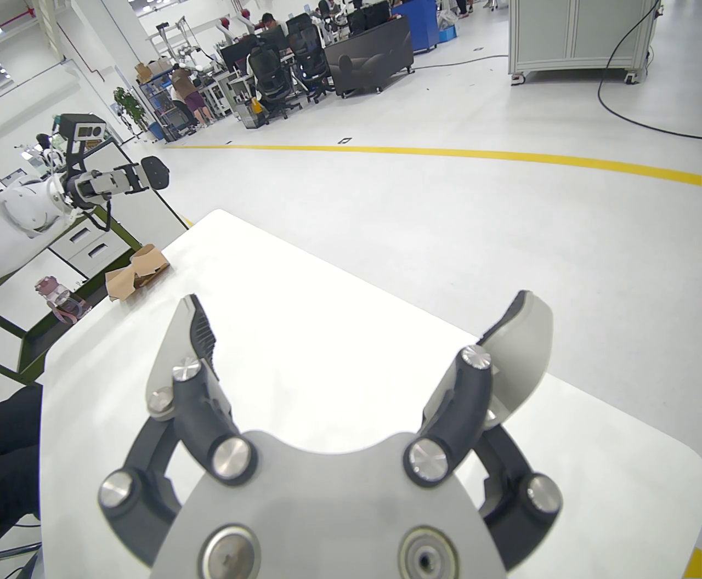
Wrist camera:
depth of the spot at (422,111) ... 2.41 m
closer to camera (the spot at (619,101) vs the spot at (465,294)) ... the spot at (465,294)
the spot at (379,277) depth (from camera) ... 1.22 m
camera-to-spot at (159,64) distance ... 3.23 m
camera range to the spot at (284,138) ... 2.87 m
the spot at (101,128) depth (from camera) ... 0.43 m
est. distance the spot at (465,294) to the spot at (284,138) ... 2.69 m
